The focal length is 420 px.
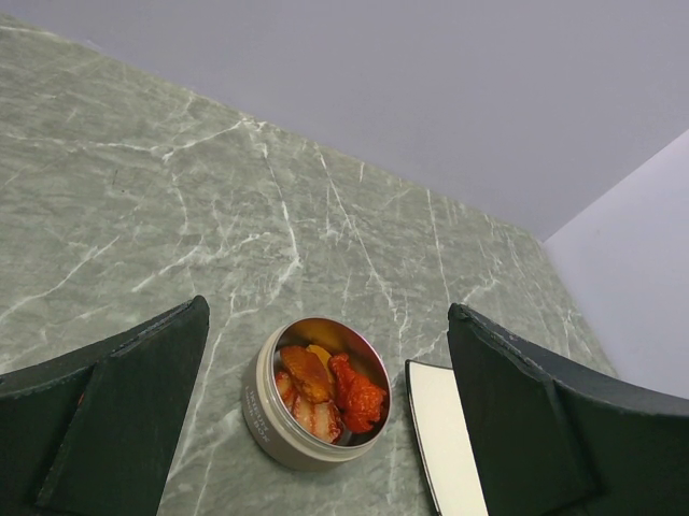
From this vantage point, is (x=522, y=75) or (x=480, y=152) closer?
(x=522, y=75)

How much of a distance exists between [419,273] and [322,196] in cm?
17.1

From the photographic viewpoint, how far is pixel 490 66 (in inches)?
24.55

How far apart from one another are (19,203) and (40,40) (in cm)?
25.0

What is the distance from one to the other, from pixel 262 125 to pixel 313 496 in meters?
0.48

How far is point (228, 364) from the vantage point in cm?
34.5

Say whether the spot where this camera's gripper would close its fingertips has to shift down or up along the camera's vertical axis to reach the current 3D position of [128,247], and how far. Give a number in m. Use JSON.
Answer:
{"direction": "up", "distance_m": 0.029}

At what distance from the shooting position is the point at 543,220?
0.92 m

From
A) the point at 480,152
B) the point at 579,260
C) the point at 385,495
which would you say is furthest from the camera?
the point at 579,260

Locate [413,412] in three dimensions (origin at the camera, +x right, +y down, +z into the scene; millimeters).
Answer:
(67, 143, 396)

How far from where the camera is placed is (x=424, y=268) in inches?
23.80

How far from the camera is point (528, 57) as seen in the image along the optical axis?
0.62 m

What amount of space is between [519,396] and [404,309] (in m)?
0.43

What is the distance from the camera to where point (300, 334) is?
359 mm

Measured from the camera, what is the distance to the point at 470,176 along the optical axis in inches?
30.91

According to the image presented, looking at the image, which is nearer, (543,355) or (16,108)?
(543,355)

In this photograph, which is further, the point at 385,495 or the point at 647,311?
the point at 647,311

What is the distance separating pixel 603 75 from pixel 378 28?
1.278 ft

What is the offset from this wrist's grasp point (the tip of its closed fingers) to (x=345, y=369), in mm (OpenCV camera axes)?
(8, 74, 207)

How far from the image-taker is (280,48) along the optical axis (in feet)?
1.80

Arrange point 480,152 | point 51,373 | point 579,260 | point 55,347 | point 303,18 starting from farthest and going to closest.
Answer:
point 579,260 > point 480,152 > point 303,18 > point 55,347 > point 51,373

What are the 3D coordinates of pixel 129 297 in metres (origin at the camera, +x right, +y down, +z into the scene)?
(-0.170, 0.029, 0.335)

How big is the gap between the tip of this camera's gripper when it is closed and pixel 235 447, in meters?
0.21

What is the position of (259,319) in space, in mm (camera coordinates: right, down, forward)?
(-77, 55, 390)

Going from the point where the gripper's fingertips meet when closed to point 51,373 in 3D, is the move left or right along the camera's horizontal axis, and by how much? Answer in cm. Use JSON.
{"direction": "left", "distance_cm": 5.1}

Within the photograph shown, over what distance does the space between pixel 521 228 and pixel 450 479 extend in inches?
26.86

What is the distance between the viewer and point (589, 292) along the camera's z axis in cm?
86.2
